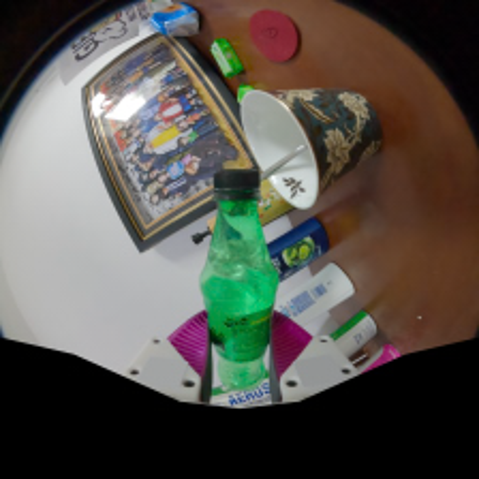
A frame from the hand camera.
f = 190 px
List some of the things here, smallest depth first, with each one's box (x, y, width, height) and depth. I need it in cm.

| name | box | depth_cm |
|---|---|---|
| floral paper cup | [242, 88, 141, 122] | 8.6 |
| pink object | [272, 312, 40, 66] | 9.8 |
| pink object | [167, 310, 40, 68] | 10.1 |
| green and white tube | [331, 310, 45, 47] | 24.9 |
| white tube | [276, 263, 79, 62] | 29.8 |
| framed group photo | [83, 34, 174, 218] | 32.5 |

